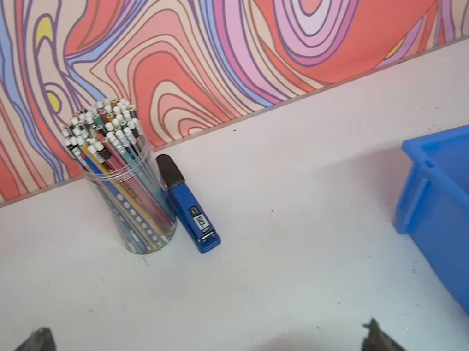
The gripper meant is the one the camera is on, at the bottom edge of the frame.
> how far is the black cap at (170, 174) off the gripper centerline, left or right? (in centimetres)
5.0 centimetres left
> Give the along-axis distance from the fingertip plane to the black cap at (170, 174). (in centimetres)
About 34.2 centimetres
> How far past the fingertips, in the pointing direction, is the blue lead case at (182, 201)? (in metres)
About 0.305 metres
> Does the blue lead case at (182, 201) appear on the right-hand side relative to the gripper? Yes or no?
No
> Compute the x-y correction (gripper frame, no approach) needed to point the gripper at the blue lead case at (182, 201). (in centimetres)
3.0 centimetres left, 14.3 centimetres down
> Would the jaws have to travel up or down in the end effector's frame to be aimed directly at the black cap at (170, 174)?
Down
